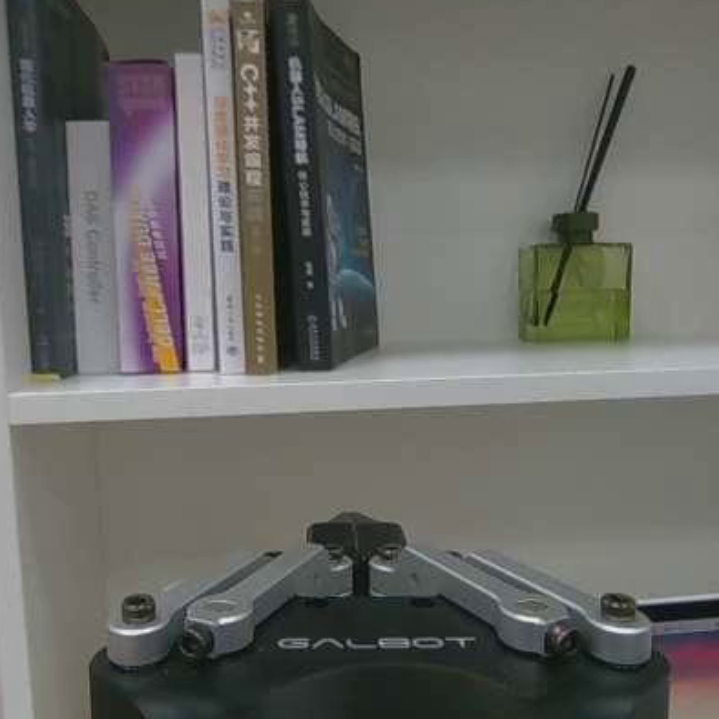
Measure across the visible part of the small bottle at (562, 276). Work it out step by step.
True size ≈ 9.9 cm
Edge pixels: (519, 276), (630, 276)
Apparent size = 630 − 519 = 111 px
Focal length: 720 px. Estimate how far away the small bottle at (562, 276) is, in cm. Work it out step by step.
Depth = focal length × true size ÷ apparent size = 720 × 9.9 ÷ 111 = 64.2 cm
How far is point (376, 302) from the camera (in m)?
0.66
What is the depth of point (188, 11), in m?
0.61
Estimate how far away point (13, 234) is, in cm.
43.5
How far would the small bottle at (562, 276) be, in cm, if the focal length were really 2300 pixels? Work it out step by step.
Depth = focal length × true size ÷ apparent size = 2300 × 9.9 ÷ 111 = 205.1 cm
